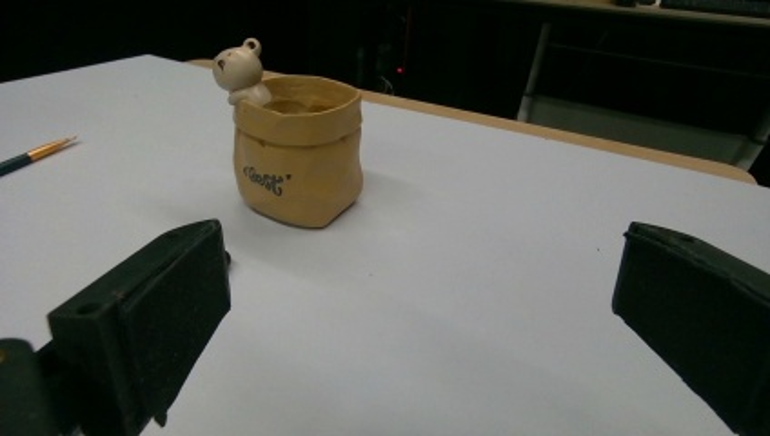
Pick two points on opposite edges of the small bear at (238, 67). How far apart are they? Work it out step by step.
Physical size ≈ 2.8 cm
Opposite edges: (234, 47), (245, 99)
Apparent size = √((245 - 234)² + (99 - 47)²) = 53 px
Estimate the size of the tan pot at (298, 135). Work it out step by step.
Physical size ≈ 10.1 cm
Opposite edges: (298, 77), (298, 226)
Apparent size = 226 - 77 = 149 px
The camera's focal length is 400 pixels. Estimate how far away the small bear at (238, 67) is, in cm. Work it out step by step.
Depth = focal length × physical size / apparent size = 400 × 2.8 / 53 = 21.1 cm
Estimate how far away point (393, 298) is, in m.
0.21
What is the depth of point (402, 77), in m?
1.96
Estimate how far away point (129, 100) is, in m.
0.44
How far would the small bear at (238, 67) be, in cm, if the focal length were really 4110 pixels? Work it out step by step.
Depth = focal length × physical size / apparent size = 4110 × 2.8 / 53 = 217.1 cm
